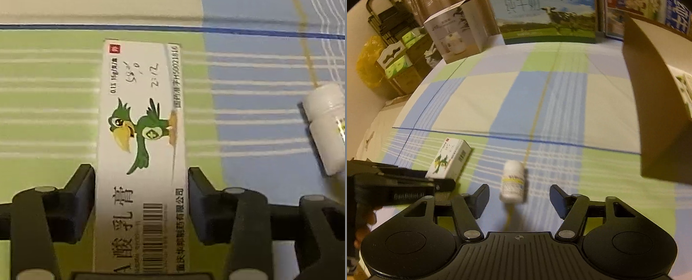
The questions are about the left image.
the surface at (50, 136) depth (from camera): 7in
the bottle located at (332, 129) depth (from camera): 7in
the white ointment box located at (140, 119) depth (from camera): 6in
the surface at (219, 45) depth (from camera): 8in
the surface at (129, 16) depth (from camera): 8in
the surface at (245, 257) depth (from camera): 3in
